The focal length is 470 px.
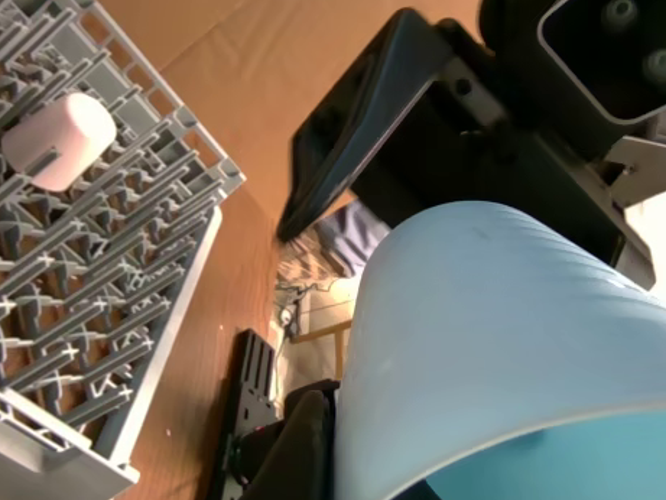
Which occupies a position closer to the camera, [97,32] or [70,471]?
[70,471]

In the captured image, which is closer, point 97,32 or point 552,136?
point 552,136

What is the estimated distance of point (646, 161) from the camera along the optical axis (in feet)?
0.665

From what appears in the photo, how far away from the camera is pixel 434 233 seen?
103 mm

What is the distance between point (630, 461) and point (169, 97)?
68.6 cm

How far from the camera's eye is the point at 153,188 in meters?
0.638

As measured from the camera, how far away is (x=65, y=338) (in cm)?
42.5

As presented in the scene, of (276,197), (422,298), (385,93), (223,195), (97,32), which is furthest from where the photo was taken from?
(276,197)

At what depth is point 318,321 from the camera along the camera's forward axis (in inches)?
113.84

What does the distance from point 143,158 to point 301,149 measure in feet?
1.846

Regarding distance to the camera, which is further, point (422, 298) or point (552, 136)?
point (552, 136)

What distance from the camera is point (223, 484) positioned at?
1.659ft

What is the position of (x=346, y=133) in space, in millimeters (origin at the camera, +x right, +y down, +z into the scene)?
(3, -30, 122)

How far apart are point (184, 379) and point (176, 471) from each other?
0.347 ft

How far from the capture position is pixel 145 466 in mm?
453

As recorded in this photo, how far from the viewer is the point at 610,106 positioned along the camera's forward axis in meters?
0.141

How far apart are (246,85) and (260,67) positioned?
0.043 metres

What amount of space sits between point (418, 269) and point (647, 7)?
95 mm

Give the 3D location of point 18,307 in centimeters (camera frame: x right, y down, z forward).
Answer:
(-27.5, 5.0, 40.9)

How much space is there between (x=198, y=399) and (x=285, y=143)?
0.518 metres

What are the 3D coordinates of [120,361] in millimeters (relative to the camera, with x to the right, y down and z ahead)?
(-202, 106, 447)

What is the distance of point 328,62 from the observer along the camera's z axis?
821 millimetres

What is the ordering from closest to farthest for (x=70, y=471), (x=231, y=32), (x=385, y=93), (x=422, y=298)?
(x=422, y=298) → (x=385, y=93) → (x=70, y=471) → (x=231, y=32)
